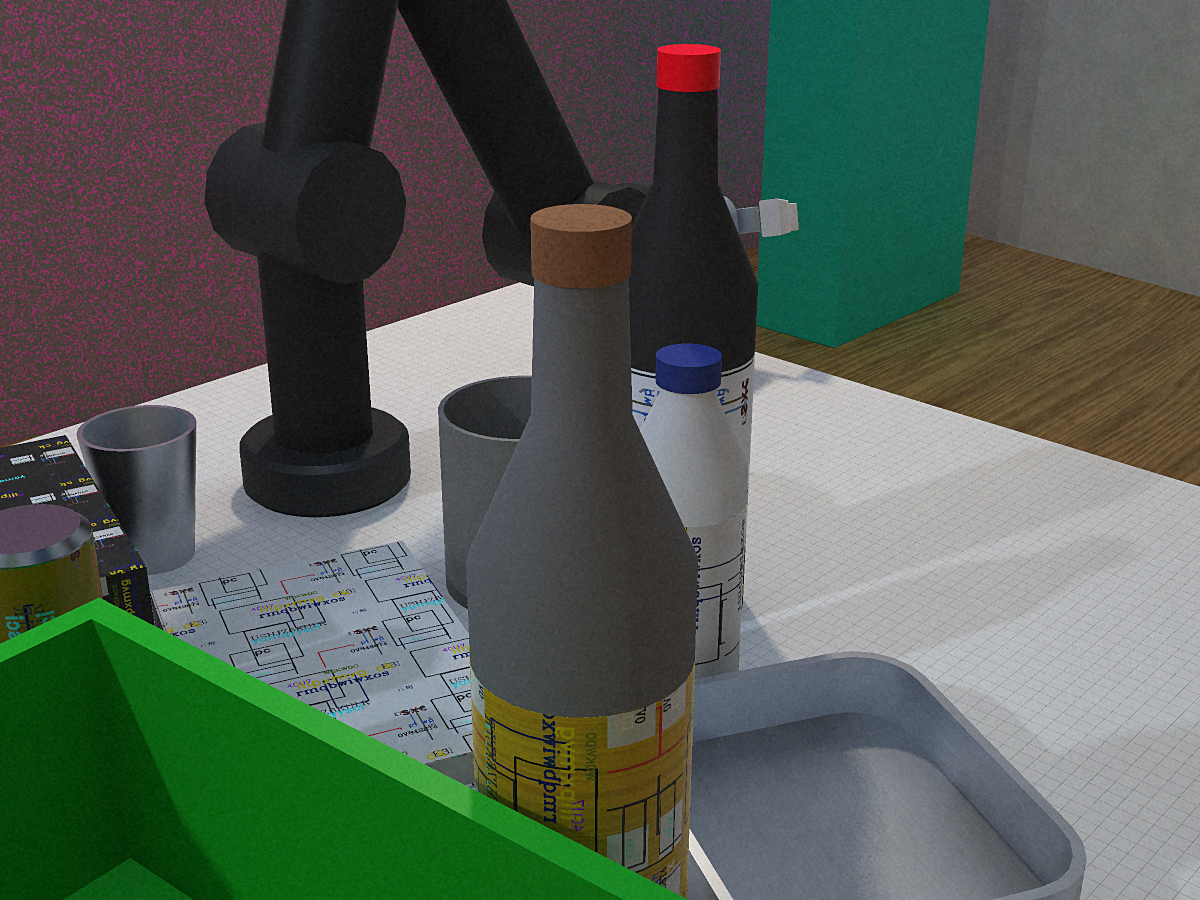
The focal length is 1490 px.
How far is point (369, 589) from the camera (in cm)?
80.3
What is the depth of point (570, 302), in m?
0.439
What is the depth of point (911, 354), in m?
3.648
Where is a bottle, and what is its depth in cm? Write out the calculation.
Pixel: (585, 581)
Edge pixels: (471, 546), (695, 553)
Size in the image = sqrt((695 - 471)^2 + (553 - 546)^2) = 224 px
Actual size: about 7.2 cm
Depth = focal length * actual size / size in the image = 1490 * 7.2 / 224 = 47.9 cm
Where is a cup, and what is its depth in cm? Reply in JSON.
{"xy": [147, 478], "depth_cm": 82.6}
